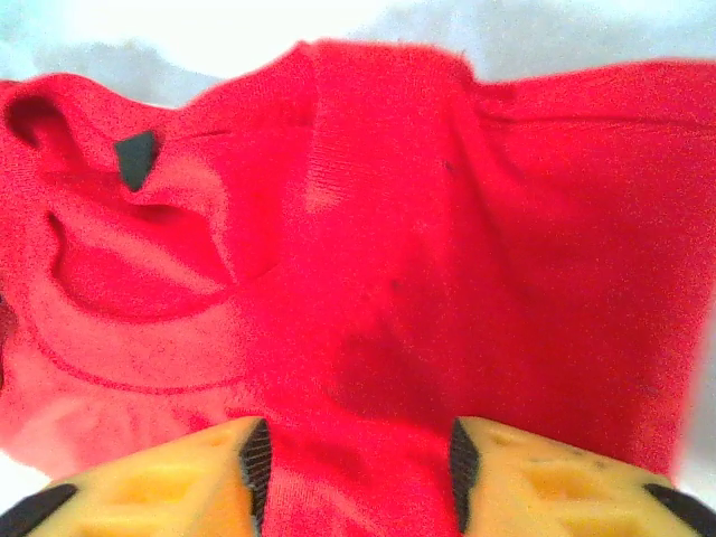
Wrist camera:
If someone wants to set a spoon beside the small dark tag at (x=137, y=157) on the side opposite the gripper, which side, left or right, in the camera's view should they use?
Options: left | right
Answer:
left
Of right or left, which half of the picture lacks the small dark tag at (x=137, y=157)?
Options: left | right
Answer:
right
